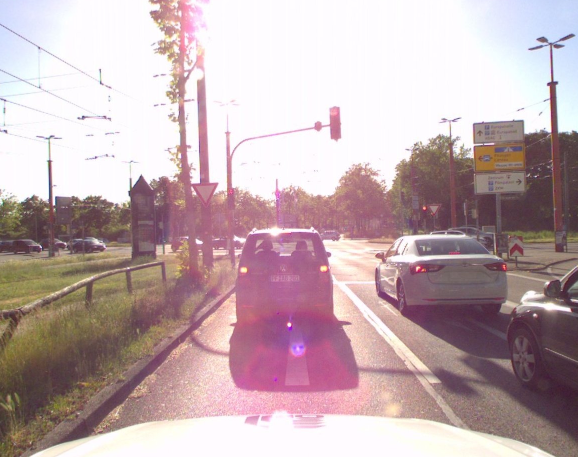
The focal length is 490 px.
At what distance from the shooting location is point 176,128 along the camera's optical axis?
1258 cm

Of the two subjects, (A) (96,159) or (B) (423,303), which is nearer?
(B) (423,303)

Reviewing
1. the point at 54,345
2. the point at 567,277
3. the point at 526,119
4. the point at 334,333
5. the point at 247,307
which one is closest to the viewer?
the point at 567,277

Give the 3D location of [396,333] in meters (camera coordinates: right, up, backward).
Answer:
(1.60, -1.56, -7.33)

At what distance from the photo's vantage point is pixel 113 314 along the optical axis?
7605 mm

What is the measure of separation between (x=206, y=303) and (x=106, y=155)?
48.0 ft

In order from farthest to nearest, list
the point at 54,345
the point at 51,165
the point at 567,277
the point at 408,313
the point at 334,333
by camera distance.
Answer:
the point at 51,165
the point at 408,313
the point at 334,333
the point at 54,345
the point at 567,277

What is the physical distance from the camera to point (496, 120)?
22.6 meters

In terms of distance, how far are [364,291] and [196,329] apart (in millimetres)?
5872

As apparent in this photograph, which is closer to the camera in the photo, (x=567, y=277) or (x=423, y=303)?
(x=567, y=277)

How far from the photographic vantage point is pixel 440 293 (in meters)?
8.18

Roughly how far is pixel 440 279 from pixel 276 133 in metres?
10.9

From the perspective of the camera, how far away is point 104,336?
20.5ft

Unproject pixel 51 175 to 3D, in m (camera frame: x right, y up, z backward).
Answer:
(-25.28, 5.51, -50.87)

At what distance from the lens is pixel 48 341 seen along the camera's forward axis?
5.20 metres

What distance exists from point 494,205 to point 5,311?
2799 inches

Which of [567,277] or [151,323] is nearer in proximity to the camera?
[567,277]

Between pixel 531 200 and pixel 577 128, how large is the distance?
10.9 m

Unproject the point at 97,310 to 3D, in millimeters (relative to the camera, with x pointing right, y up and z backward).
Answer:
(-2988, -1251, -7470)

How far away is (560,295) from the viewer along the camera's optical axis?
14.2 ft

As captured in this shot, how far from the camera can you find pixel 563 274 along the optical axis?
4347 millimetres

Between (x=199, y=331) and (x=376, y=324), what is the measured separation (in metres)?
2.84

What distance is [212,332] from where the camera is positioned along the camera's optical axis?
754 cm
